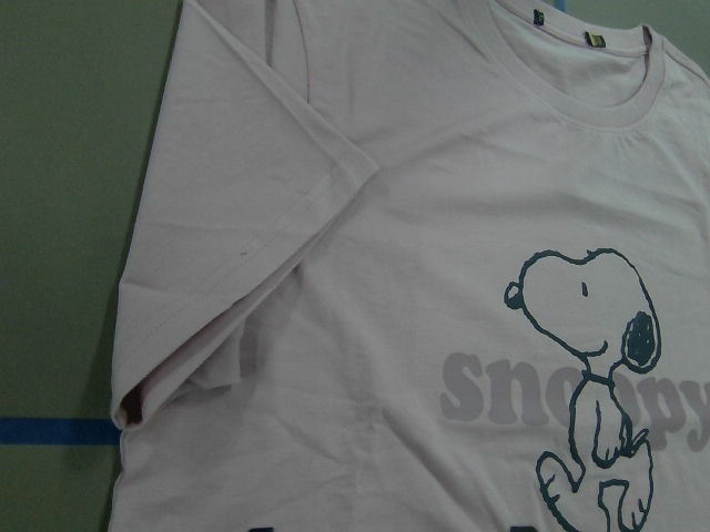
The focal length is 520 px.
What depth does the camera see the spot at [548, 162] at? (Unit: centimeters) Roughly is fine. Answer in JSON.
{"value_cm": 34}
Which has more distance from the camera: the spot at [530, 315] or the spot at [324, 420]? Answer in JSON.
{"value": "spot at [530, 315]"}
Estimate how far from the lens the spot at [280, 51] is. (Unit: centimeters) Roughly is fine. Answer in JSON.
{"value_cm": 28}
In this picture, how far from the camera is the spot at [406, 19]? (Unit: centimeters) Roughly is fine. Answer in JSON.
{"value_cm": 32}
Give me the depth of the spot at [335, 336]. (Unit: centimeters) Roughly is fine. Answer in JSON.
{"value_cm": 25}
